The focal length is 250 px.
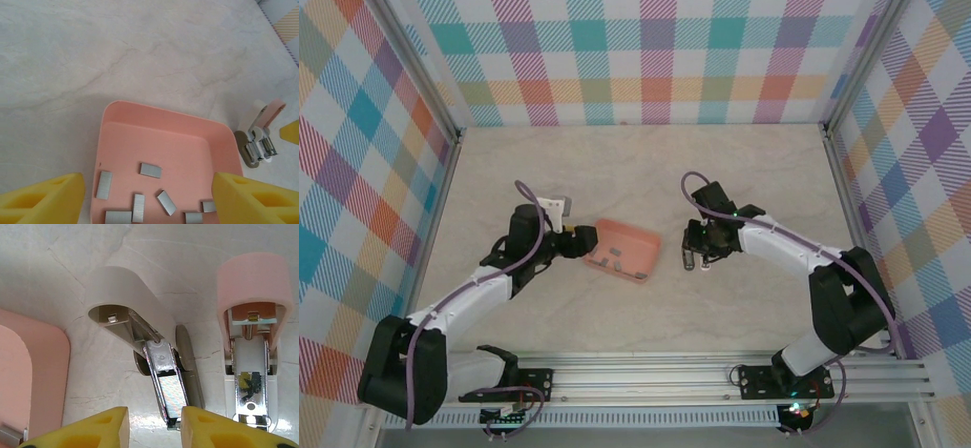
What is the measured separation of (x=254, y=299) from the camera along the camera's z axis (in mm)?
67

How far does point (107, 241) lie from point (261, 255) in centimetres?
10.9

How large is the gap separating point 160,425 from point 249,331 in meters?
0.092

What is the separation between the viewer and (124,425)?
3.22 inches

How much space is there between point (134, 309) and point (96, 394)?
0.363 ft

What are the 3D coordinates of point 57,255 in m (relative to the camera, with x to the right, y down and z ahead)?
(-0.064, -0.056, 0.167)

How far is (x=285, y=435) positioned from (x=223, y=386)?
44 mm

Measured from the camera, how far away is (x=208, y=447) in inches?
2.47

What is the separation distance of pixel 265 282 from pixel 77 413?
0.545ft

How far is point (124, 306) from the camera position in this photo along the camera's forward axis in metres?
0.090

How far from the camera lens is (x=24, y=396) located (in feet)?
0.659

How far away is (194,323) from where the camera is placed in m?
0.146

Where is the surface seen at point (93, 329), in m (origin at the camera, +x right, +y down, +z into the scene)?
(-0.038, -0.005, 0.169)

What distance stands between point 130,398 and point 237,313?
114mm

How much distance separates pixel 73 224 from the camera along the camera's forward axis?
0.521 feet

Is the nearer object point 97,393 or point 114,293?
point 114,293

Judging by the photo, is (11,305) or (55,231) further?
(11,305)

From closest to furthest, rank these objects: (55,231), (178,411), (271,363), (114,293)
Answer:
1. (114,293)
2. (271,363)
3. (178,411)
4. (55,231)

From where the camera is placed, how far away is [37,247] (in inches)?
6.73

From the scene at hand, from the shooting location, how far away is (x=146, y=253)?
147 millimetres

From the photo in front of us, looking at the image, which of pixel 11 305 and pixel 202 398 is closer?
pixel 202 398

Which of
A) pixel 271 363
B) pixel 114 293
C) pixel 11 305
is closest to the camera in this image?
pixel 114 293

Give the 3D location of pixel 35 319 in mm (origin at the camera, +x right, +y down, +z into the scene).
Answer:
(-83, -12, 180)
